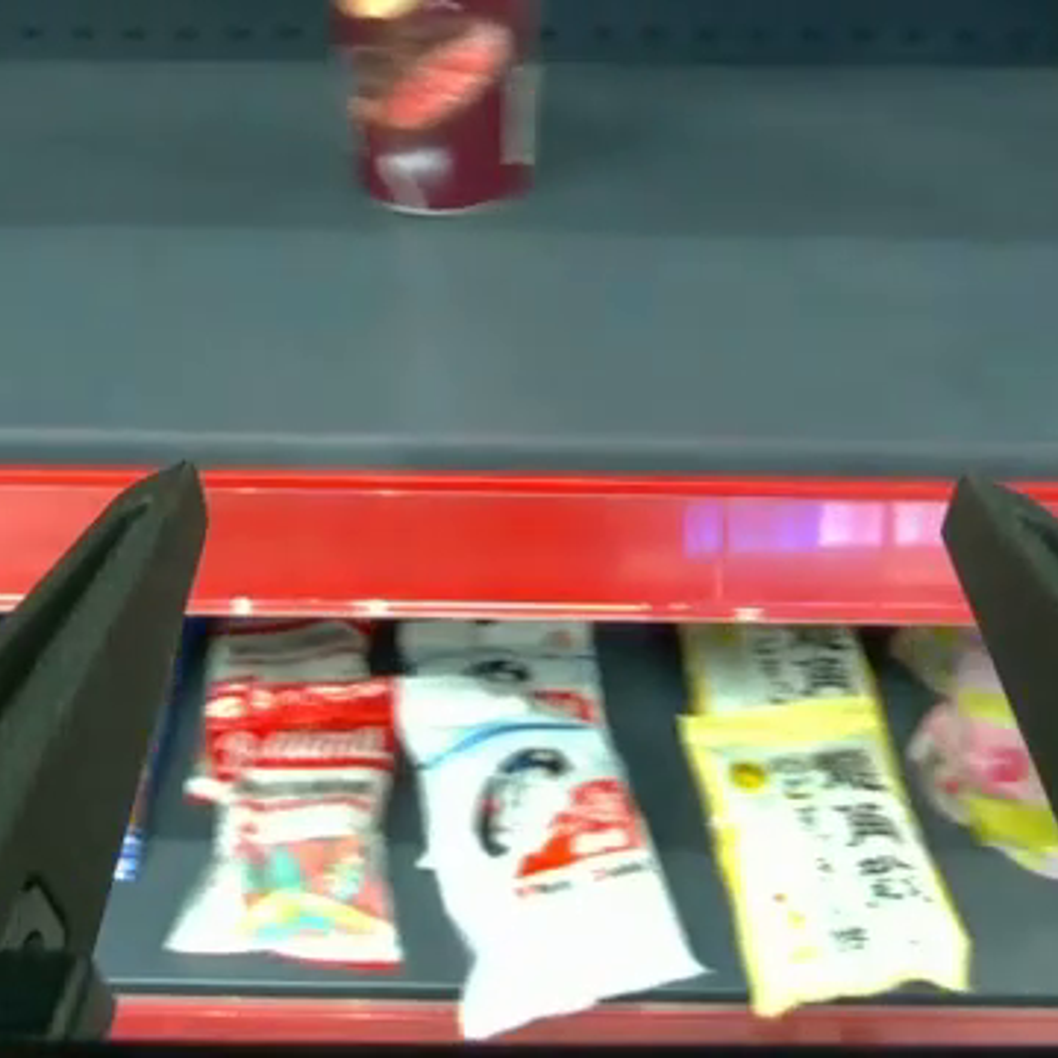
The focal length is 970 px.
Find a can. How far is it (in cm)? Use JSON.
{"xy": [442, 54], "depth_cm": 29.8}
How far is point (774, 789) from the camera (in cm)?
58.5
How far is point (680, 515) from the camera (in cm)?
24.0
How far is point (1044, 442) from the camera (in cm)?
24.6
